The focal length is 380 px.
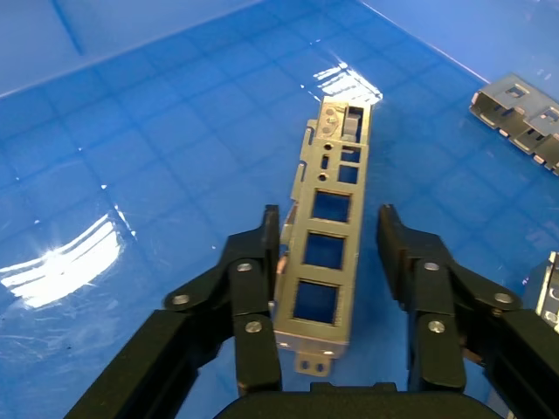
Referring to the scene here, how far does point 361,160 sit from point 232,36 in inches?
5.79

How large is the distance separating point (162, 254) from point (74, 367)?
2.12 inches

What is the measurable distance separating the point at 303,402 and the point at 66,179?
0.176 meters

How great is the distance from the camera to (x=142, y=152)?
0.206 metres

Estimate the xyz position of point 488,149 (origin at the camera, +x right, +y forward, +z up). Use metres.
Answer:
(0.115, 0.201, 0.033)

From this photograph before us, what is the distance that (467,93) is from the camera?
0.226m

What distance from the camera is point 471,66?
0.234 metres

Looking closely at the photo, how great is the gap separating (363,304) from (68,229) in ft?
0.455

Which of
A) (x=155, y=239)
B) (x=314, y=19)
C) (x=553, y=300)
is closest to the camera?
(x=553, y=300)

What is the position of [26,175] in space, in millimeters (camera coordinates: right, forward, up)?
(-126, 199, 17)

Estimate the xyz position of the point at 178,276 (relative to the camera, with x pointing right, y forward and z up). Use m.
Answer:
(-0.043, 0.168, -0.029)

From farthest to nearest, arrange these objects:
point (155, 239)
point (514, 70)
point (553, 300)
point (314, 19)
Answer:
point (314, 19)
point (514, 70)
point (155, 239)
point (553, 300)

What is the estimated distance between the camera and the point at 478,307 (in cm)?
10.4

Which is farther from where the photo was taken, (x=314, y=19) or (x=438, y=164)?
(x=314, y=19)

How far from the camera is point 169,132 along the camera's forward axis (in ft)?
0.701

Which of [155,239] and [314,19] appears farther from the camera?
[314,19]

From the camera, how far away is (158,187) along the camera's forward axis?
19.4 centimetres

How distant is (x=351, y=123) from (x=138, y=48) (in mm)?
155

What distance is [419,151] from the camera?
0.665 ft

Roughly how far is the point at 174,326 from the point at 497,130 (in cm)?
20.2

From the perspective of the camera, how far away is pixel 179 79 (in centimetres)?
23.7

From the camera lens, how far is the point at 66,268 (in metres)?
0.171

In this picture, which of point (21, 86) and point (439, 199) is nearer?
point (439, 199)
